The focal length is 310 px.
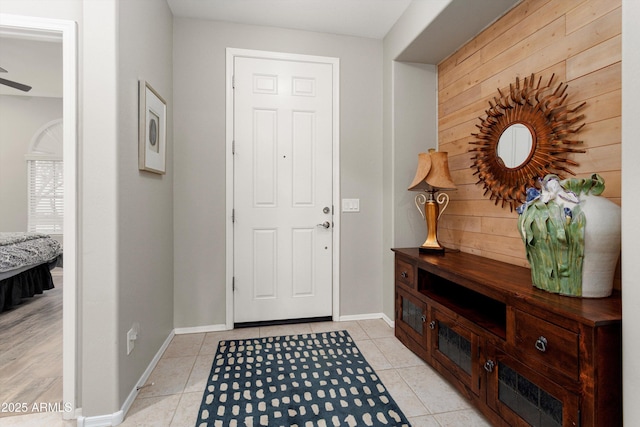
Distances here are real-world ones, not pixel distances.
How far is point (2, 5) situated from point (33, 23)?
168mm

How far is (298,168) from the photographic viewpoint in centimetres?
276

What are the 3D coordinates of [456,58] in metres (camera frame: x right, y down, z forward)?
(1.10, -1.25, 2.48)

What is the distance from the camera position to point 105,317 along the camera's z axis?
4.97 ft

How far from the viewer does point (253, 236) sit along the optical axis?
2.71 m

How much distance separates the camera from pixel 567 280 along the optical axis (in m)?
1.22

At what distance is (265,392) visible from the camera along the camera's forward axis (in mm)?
1772

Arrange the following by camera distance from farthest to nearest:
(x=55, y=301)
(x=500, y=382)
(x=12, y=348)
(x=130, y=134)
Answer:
1. (x=55, y=301)
2. (x=12, y=348)
3. (x=130, y=134)
4. (x=500, y=382)

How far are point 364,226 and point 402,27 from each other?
1.70 metres

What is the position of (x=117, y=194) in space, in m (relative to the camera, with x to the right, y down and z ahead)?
(-1.00, -0.09, 1.52)

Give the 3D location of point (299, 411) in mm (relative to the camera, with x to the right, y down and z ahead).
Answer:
(-107, 1035, 1608)

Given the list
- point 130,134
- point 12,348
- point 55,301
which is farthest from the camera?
point 55,301

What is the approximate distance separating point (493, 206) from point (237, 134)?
2072mm

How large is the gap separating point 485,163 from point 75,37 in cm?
246

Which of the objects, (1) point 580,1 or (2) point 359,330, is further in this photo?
(2) point 359,330

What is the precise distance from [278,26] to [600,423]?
3142 mm

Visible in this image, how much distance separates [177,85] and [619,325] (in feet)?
9.93

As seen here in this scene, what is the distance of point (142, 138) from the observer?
1.83 meters

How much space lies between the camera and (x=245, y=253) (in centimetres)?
270

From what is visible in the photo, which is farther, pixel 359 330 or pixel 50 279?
pixel 50 279

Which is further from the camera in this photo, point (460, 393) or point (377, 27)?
point (377, 27)

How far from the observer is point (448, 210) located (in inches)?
103

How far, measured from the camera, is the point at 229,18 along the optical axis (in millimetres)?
2574
